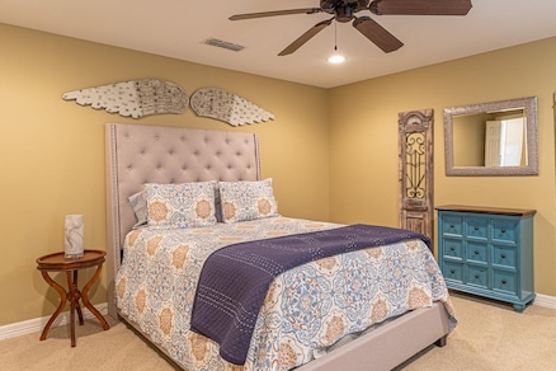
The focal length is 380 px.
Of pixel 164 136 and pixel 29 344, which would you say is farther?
pixel 164 136

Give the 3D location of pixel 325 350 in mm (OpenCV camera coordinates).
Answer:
(248, 847, 1998)

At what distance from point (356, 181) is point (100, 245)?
10.2 feet

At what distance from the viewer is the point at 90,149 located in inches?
134

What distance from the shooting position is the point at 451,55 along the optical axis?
3.82m

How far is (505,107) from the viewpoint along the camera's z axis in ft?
11.8

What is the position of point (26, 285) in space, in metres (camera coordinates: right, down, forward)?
(-1.98, 0.78, 3.10)

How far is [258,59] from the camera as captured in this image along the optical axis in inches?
154

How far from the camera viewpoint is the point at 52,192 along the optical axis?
322cm

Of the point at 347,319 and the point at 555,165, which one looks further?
the point at 555,165

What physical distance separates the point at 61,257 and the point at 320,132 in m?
3.43

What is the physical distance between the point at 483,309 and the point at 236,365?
8.52 ft

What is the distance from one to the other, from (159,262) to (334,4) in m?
1.98

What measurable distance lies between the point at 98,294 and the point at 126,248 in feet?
1.99

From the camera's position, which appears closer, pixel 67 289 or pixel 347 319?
pixel 347 319

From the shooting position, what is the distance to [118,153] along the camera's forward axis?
3418 millimetres

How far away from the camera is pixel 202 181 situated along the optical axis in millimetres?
3919

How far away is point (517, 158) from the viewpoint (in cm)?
358

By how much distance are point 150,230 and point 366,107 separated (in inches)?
122

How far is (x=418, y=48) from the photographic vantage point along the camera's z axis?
11.9 feet

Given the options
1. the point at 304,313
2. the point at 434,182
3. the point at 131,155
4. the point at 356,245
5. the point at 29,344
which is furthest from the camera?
the point at 434,182

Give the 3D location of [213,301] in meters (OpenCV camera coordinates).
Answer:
(-0.33, 0.61, 2.03)

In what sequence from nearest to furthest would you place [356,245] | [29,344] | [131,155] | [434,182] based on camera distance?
[356,245]
[29,344]
[131,155]
[434,182]
